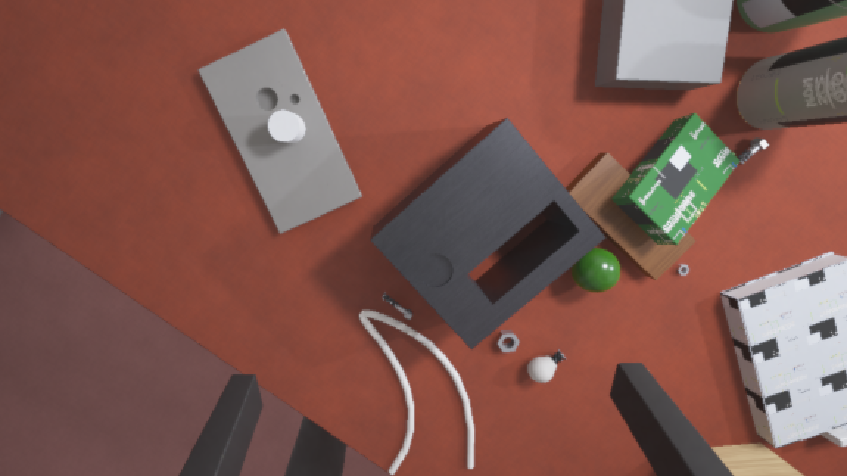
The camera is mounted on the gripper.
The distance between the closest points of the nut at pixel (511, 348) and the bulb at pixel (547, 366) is 0.8 inches.
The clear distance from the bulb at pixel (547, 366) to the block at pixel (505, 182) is 3.2 inches.
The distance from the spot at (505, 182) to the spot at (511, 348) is 7.2 inches.
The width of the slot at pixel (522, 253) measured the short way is 1.3 inches.
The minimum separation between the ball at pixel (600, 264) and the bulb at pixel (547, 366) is 2.7 inches.
